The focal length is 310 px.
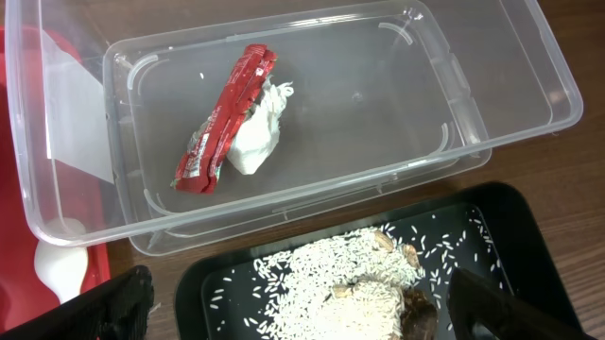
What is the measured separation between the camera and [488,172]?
0.281 metres

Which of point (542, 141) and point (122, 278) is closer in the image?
point (122, 278)

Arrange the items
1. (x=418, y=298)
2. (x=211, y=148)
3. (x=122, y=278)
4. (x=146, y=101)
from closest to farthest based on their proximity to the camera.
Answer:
(x=122, y=278), (x=211, y=148), (x=418, y=298), (x=146, y=101)

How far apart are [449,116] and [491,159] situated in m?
0.055

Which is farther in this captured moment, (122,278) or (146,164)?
(146,164)

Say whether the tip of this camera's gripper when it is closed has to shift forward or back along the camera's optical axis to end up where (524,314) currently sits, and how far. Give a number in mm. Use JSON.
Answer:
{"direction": "back", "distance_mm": 30}

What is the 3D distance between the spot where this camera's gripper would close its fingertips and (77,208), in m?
0.133

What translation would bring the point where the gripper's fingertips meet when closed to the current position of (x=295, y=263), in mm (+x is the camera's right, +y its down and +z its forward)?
(-3, 39, 143)

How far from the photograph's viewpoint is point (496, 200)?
253mm

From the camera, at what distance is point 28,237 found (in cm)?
22.0

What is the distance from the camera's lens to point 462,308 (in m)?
0.086

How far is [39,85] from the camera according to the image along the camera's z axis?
160 mm

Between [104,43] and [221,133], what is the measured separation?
0.145m

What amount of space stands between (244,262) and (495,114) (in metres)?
0.237

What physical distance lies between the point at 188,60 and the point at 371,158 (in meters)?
0.184

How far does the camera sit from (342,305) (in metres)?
0.230

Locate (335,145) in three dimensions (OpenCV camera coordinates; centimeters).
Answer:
(3.1, -2.0, 26.9)

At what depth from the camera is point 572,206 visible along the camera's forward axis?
11.15 inches

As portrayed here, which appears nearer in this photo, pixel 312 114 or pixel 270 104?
pixel 270 104

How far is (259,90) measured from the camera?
23.9 centimetres

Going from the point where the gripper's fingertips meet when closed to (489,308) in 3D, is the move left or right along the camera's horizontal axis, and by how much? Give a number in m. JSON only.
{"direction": "right", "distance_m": 0.047}

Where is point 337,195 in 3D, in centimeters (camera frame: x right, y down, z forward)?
(3.2, 2.3, 25.6)

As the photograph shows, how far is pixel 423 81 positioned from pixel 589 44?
0.706 feet

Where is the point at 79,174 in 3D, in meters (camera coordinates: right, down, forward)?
(-0.125, 0.003, 0.173)

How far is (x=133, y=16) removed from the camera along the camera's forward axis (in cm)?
27.9

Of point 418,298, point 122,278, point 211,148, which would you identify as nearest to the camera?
point 122,278

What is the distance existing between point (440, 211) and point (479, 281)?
0.651ft
